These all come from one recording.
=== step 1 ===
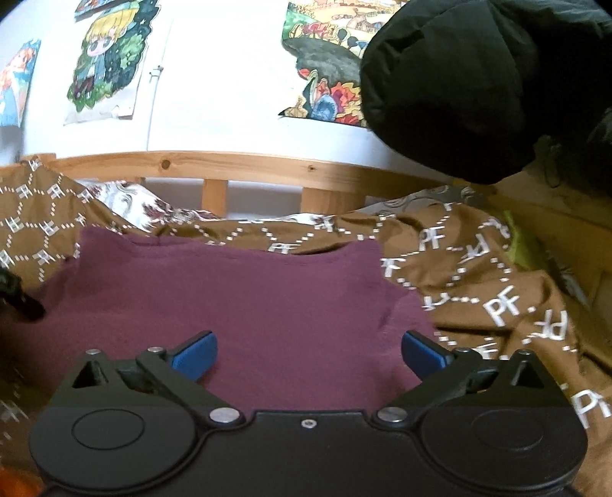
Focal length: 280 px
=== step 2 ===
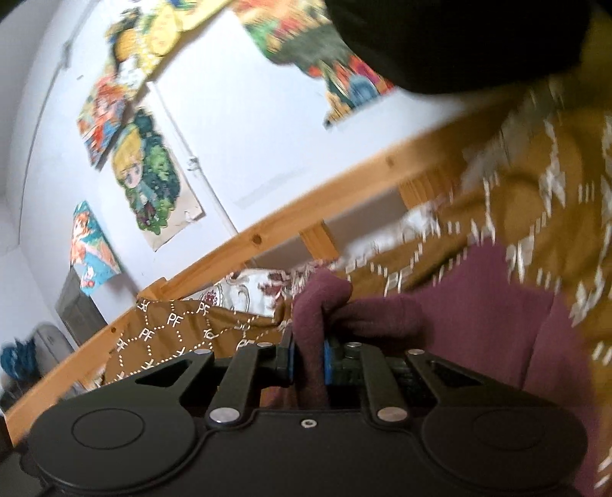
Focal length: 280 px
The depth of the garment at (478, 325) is 0.174 m.
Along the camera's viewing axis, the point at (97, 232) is 0.873 m out.
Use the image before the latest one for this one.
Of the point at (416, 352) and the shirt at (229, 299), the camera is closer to the point at (416, 352).
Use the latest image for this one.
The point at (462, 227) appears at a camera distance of 0.268 m.
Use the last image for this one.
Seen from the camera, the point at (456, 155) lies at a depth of 0.400 m.
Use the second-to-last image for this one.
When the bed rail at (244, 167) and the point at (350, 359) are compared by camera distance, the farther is the bed rail at (244, 167).
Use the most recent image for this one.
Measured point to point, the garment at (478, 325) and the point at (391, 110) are 0.445 m apart.
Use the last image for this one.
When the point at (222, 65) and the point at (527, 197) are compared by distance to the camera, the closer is the point at (527, 197).
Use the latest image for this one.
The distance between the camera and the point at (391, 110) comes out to 0.467 m.
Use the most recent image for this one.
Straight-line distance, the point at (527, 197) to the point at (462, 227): 0.081 m.
